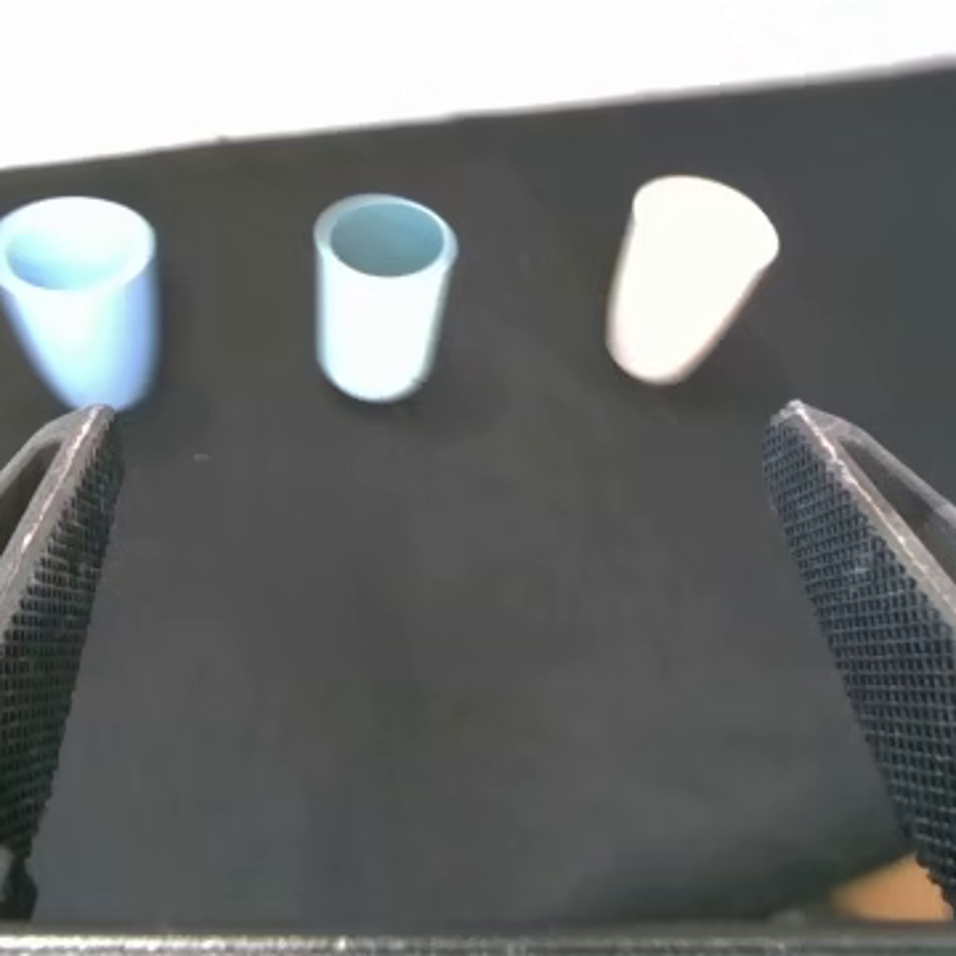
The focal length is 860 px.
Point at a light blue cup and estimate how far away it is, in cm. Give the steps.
Location: (70, 248)
Opposite edges: (5, 305), (156, 300)
Span in the image = √((156 − 5)² + (305 − 300)²) = 151 px
True span ≈ 7.5 cm
Distance from the camera = focal length × true span / span in the image = 860 × 7.5 / 151 = 42.7 cm
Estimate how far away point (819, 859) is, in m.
0.37
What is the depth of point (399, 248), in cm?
49.1
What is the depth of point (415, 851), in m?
0.36
